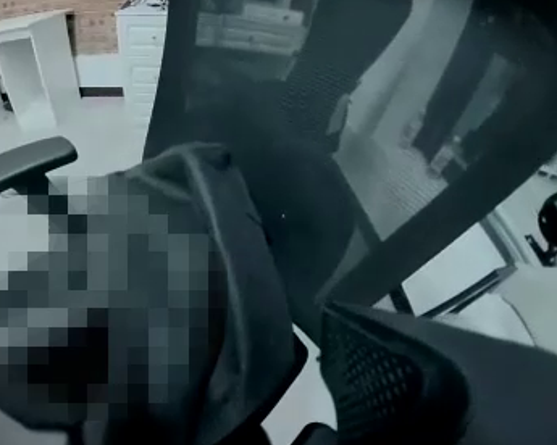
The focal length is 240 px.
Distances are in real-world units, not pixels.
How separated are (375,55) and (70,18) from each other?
6.921 ft

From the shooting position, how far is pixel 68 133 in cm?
113.6

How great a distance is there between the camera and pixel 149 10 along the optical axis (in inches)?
31.15

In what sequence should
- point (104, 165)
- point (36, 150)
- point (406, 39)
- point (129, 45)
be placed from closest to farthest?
point (406, 39) → point (36, 150) → point (129, 45) → point (104, 165)

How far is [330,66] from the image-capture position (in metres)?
0.226

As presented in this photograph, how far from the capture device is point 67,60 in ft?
3.416

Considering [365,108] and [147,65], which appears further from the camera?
[147,65]

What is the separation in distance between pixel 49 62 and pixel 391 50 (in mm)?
1790

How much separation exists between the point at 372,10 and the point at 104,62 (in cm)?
200.0

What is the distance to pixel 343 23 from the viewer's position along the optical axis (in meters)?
0.201

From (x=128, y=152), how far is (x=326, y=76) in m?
1.398

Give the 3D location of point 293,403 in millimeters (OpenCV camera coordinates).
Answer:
(86, 669, 840)

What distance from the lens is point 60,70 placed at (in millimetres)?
995

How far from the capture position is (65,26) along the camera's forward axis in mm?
893

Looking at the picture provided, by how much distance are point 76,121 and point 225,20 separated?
1675mm

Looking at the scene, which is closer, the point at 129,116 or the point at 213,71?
the point at 213,71

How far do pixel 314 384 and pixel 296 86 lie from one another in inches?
40.39

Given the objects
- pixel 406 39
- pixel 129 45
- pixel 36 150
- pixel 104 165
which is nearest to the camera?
pixel 406 39

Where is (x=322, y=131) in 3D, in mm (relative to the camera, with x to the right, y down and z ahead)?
(50, -96, 258)

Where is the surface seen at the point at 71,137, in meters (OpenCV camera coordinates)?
(-1.305, -0.528, 1.132)

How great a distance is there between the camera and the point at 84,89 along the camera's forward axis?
133.5 centimetres

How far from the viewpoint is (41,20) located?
2.128ft
